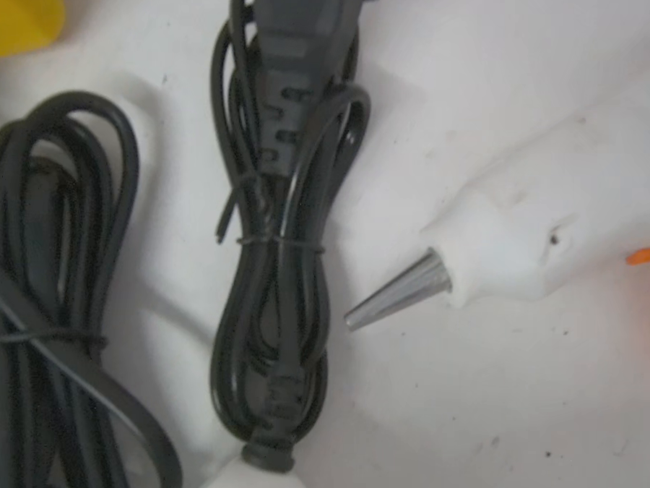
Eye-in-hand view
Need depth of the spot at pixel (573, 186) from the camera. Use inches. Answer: 4.4 in
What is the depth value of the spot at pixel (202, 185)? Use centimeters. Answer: 12.9 cm
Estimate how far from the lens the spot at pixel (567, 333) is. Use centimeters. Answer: 12.4 cm
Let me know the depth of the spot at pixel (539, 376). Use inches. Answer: 4.8 in
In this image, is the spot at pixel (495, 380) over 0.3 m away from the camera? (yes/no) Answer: no
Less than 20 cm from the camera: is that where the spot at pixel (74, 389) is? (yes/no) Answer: yes
